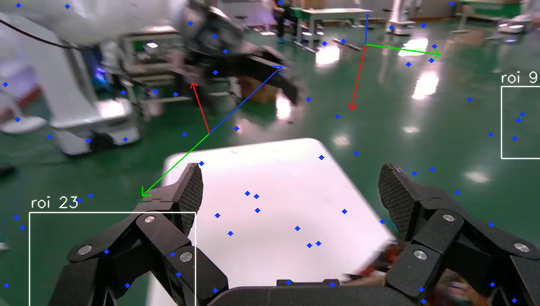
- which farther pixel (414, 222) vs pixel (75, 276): pixel (414, 222)
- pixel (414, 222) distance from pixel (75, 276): 121mm
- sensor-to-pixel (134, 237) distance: 99mm
